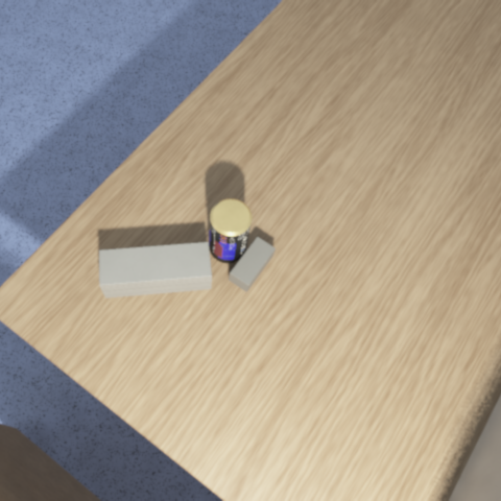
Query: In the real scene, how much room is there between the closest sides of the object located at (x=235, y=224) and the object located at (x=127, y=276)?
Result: 0.6 centimeters
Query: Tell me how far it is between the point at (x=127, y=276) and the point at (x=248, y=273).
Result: 19.8 centimeters
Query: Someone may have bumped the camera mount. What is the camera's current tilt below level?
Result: 66°
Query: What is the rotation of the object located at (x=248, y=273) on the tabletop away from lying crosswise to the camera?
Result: 56°
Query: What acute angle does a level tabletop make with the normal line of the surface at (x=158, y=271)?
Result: 90°
